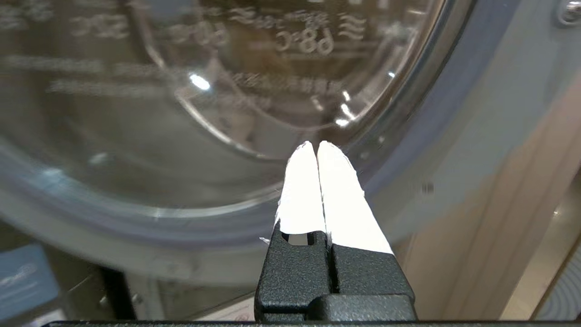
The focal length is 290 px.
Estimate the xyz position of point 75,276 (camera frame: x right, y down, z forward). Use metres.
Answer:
(-0.305, 0.160, 0.412)

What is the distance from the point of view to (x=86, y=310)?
43.8 centimetres

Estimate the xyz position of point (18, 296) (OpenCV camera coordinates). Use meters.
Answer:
(-0.345, 0.169, 0.370)

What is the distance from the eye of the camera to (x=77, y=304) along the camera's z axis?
1.395ft

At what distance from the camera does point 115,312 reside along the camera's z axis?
495mm

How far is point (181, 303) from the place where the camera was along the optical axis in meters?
0.49

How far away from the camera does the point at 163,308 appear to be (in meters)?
0.48

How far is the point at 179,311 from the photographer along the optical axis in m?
0.50

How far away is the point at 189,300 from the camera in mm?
502

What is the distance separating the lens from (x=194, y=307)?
0.51m

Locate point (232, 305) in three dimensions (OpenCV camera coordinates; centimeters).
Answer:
(-11.2, 27.1, 55.9)

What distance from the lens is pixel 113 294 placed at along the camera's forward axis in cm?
48.2
